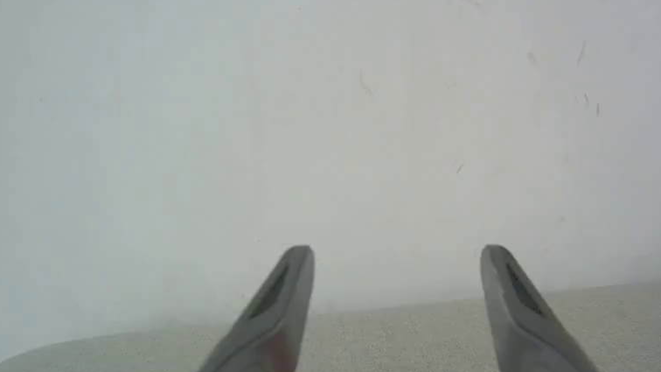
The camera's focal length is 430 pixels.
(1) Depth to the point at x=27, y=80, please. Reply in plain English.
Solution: Along the camera's viewing axis, the point at x=27, y=80 is 51.0 cm out.
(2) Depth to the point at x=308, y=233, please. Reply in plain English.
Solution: Along the camera's viewing axis, the point at x=308, y=233 is 56.5 cm out.
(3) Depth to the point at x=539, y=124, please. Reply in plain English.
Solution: Along the camera's viewing axis, the point at x=539, y=124 is 50.5 cm out.
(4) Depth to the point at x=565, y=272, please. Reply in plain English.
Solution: Along the camera's viewing axis, the point at x=565, y=272 is 57.4 cm out.
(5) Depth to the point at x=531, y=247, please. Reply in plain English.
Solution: Along the camera's viewing axis, the point at x=531, y=247 is 56.2 cm out.
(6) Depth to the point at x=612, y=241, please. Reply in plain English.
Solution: Along the camera's viewing axis, the point at x=612, y=241 is 55.5 cm out.
